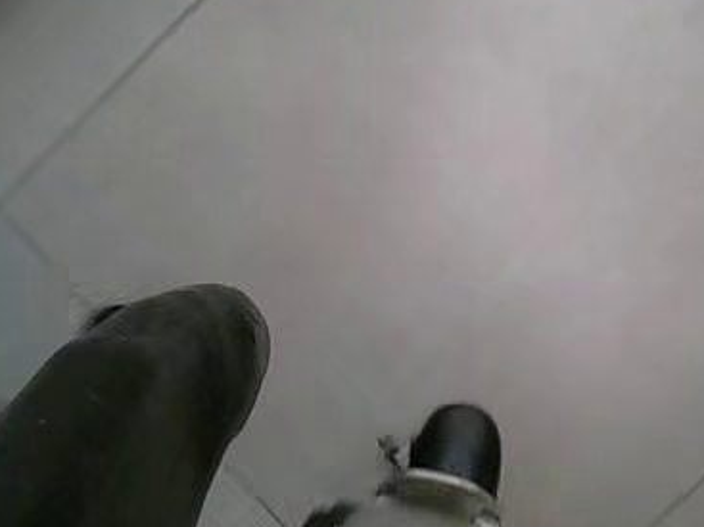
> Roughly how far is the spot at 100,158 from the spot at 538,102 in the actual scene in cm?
About 35.3cm.
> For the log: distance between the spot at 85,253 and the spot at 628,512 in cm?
They're about 47.1cm apart.
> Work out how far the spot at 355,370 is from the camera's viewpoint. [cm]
Estimated at 60.9cm.
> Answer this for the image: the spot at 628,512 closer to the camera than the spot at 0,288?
Yes.
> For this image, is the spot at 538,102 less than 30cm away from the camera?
No.
